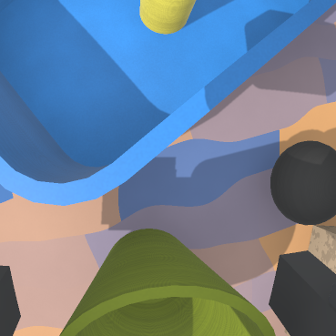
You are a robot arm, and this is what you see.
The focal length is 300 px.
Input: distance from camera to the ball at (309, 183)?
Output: 4.9 in
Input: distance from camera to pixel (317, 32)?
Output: 6.4 in
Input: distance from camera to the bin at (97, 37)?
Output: 5.7 in
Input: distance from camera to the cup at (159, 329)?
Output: 5.1 in
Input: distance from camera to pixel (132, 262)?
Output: 3.6 in
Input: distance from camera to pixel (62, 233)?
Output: 5.9 in
